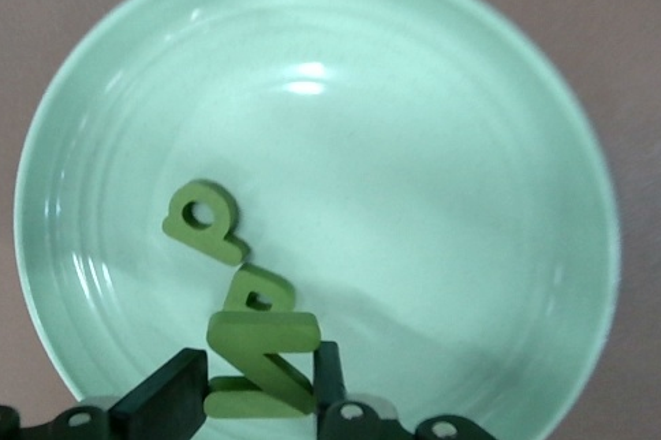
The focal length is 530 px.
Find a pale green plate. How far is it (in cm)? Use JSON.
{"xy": [406, 156], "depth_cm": 17.9}
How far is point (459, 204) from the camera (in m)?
0.179
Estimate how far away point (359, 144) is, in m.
0.181
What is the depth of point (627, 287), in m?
0.183
